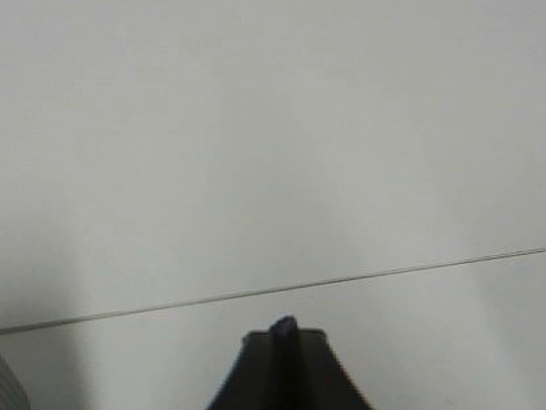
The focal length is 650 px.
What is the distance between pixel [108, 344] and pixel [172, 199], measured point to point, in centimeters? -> Roughly 16.0 cm.
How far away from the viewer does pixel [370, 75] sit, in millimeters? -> Roughly 755 mm.
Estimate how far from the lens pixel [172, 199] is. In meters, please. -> Roughly 0.653 m.
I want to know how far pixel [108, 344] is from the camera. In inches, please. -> Roughly 22.3 in.
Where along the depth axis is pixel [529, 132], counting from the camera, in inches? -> Roughly 27.9 in.
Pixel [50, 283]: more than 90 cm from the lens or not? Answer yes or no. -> No.
